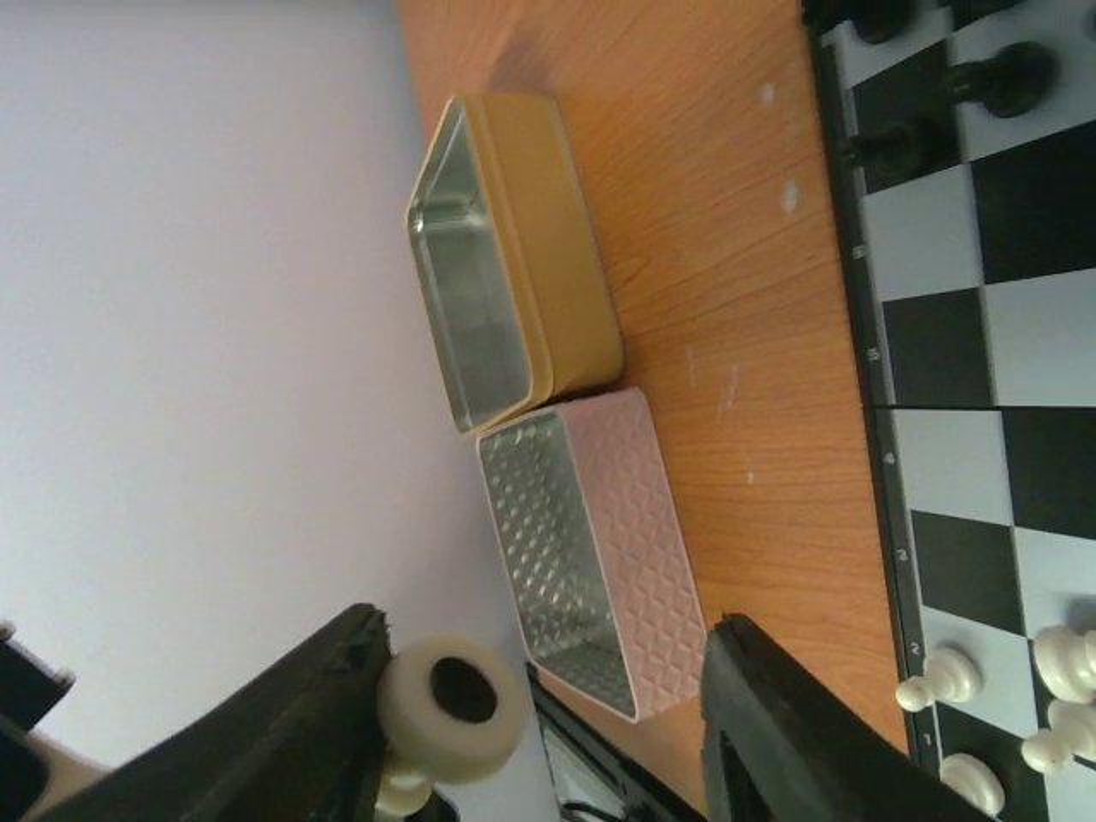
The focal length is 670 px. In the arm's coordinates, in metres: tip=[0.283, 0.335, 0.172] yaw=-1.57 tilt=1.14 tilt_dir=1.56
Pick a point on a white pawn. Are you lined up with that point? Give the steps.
White pawn: at (949, 677)
Going straight down, the gripper lands at: (557, 636)
Offset right in the picture ≈ -0.016 m (measured in the arm's xy plane; from this camera angle, the point appears right of the landing spot)
Offset up in the picture ≈ -0.089 m
Picture right, in the arm's axes = (cos(yaw), sin(yaw)) = (cos(-1.57), sin(-1.57)) = (0.001, -1.000)
Picture up, in the arm's axes = (-sin(yaw), cos(yaw)) = (1.000, 0.001)
Move = offset right × picture right + offset up × picture up = -0.016 × (0.001, -1.000) + (-0.089) × (1.000, 0.001) = (-0.089, 0.016) m
Target = tip + move = (0.283, 0.335) + (-0.089, 0.016) = (0.194, 0.351) m
Length of the move = √((-0.089)² + 0.016²) = 0.090 m
Lined up (within 0.02 m)? 0.090 ≥ 0.02, so no
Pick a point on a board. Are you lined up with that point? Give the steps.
Board: at (968, 256)
Going straight down, the gripper lands at: (557, 636)
Offset right in the picture ≈ -0.049 m (measured in the arm's xy plane; from this camera angle, the point appears right of the landing spot)
Offset up in the picture ≈ 0.028 m
Picture right, in the arm's axes = (cos(yaw), sin(yaw)) = (cos(-1.57), sin(-1.57)) = (0.001, -1.000)
Picture up, in the arm's axes = (-sin(yaw), cos(yaw)) = (1.000, 0.001)
Move = offset right × picture right + offset up × picture up = -0.049 × (0.001, -1.000) + 0.028 × (1.000, 0.001) = (0.028, 0.049) m
Target = tip + move = (0.283, 0.335) + (0.028, 0.049) = (0.311, 0.384) m
Length of the move = √(0.028² + 0.049²) = 0.056 m
Lined up (within 0.02 m)? 0.056 ≥ 0.02, so no
